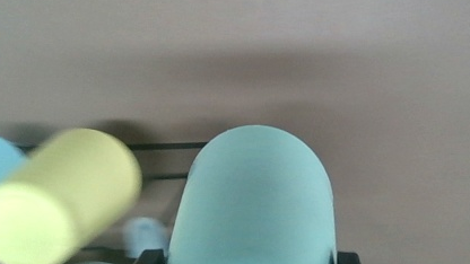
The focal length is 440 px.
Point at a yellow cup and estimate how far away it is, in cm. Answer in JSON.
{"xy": [57, 198], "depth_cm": 25.3}
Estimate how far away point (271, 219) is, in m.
0.15
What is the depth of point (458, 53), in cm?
37.2
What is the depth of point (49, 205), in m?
0.25
